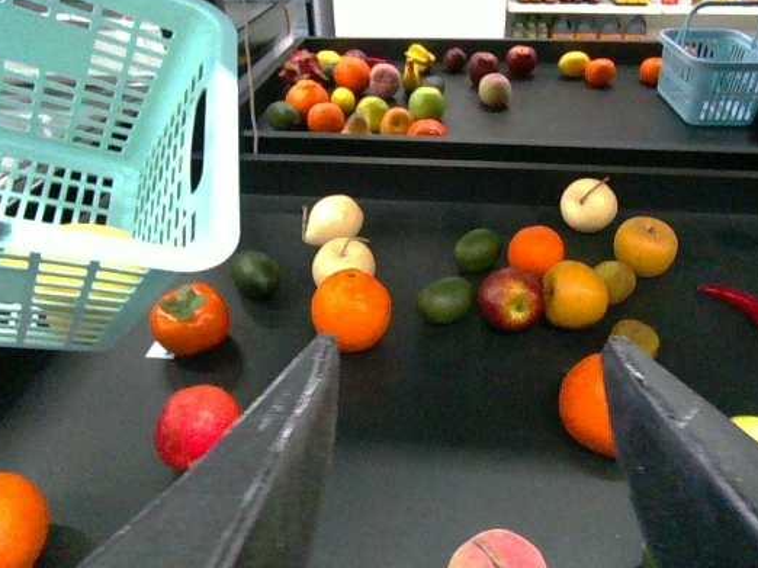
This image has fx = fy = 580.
Please work out how wide the red apple @ column 510, row 295 is. In cm, please. No need to be exact. -> approximately 8 centimetres
Now determine: the orange @ column 352, row 305 or the lemon @ column 574, row 60, which is farther from the camera? -> the lemon
